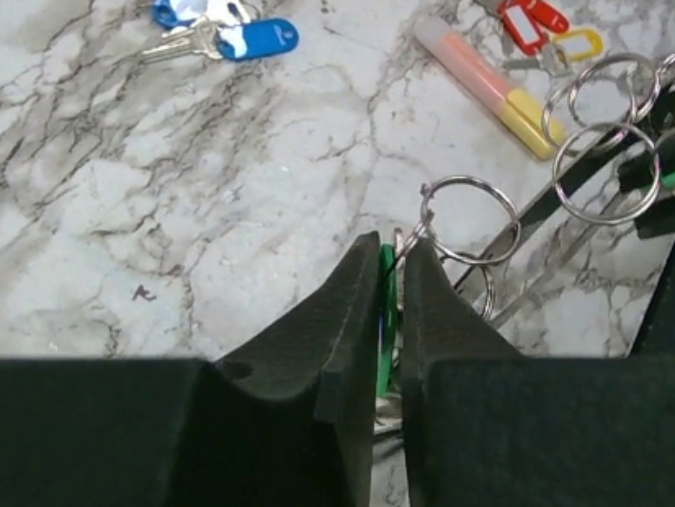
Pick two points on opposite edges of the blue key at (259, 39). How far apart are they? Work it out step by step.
Real span ~ 4.8 cm
Edges: (216, 47), (298, 32)
Apparent span = sqrt((298 - 216)**2 + (47 - 32)**2) = 83 px
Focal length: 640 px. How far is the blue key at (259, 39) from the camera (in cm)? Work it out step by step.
Depth = focal length * real span / apparent span = 640 * 4.8 / 83 = 37.0 cm
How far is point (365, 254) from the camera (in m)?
0.130
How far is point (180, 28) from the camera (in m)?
0.357
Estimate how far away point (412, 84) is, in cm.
39.5
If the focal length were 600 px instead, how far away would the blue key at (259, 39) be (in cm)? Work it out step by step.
Depth = focal length * real span / apparent span = 600 * 4.8 / 83 = 34.7 cm
